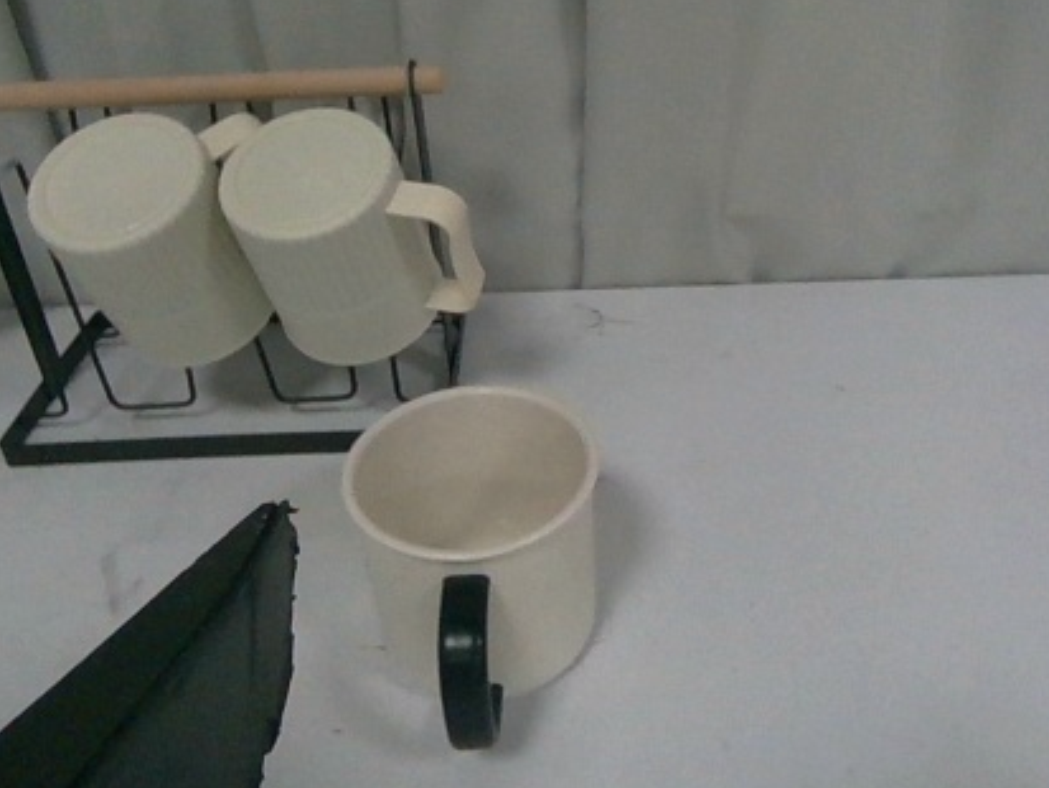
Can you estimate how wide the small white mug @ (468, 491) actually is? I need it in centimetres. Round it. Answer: 8 cm.
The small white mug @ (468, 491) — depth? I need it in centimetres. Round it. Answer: 44 cm.
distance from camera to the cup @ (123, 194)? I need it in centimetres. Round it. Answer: 41 cm.
